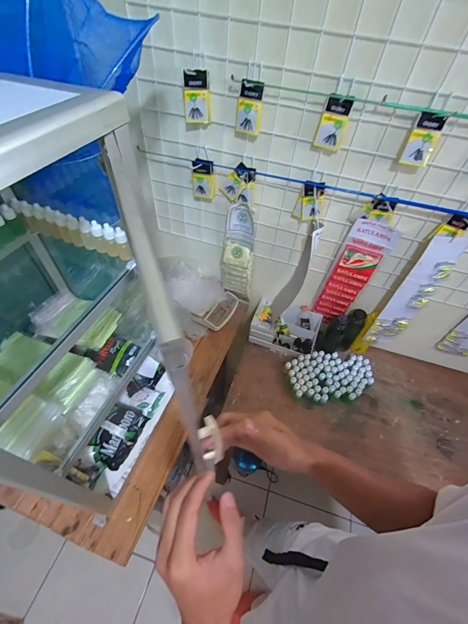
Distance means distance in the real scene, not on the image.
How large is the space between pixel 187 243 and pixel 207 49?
494mm

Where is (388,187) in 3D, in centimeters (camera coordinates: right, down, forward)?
(35.4, -28.6, 66.3)

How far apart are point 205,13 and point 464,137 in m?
0.54

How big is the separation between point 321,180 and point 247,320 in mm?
523

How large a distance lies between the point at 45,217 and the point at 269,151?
497 millimetres

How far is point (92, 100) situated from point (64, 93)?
0.03 m

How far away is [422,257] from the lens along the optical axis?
0.71 m

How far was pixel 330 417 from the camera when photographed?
88.8 cm

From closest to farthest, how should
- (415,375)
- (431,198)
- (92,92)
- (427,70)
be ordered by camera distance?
(92,92)
(427,70)
(431,198)
(415,375)

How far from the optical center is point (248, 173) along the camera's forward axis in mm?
706

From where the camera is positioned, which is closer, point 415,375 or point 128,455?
point 128,455

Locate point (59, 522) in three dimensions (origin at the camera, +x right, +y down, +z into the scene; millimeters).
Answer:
(-370, 447, 614)

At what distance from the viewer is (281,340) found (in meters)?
1.03

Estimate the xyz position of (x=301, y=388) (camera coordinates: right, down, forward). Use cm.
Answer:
(20.9, 23.5, 89.4)

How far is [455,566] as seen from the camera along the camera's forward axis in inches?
9.55

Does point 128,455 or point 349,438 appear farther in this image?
point 349,438

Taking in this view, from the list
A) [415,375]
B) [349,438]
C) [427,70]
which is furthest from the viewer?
[415,375]

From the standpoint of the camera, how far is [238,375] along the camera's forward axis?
3.107ft

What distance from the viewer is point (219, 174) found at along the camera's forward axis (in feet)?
2.45

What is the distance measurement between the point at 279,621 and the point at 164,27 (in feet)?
3.52

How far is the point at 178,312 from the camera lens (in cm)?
91.7

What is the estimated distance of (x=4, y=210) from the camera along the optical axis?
47.8 cm

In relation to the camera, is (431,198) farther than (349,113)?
Yes
